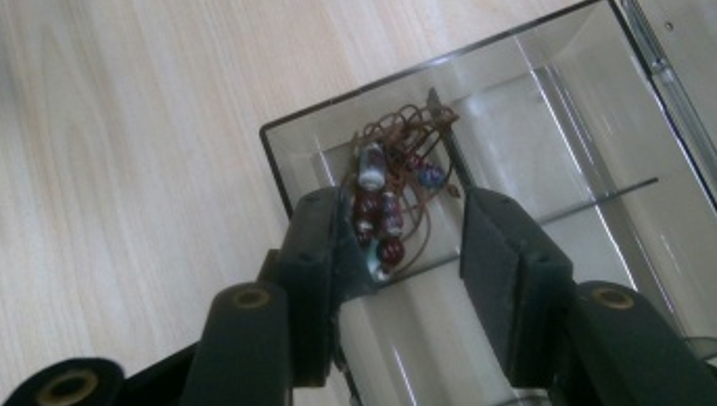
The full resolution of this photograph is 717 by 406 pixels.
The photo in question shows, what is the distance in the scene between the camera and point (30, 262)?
0.194m

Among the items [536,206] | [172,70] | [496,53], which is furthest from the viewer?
[172,70]

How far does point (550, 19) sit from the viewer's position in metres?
0.149

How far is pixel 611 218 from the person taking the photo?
175mm

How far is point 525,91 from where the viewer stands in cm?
18.3

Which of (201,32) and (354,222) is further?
(201,32)

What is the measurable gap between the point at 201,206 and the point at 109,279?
0.161 feet

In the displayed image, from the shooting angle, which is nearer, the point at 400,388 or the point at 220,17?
the point at 400,388

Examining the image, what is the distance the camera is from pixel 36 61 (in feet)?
0.669

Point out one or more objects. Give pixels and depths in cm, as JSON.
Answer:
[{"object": "box", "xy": [588, 130], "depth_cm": 17.9}]

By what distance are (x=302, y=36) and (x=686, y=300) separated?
0.605ft

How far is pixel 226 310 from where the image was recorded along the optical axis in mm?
66

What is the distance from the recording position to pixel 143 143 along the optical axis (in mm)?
195

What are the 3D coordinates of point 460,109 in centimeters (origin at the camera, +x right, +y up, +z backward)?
(4.2, 3.8, -18.4)

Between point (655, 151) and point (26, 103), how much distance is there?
26.7 cm

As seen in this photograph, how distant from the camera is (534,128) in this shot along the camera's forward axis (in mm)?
181

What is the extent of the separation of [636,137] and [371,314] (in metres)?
0.125

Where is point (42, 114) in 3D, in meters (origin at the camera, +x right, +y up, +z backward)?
(-0.140, 0.040, -0.201)
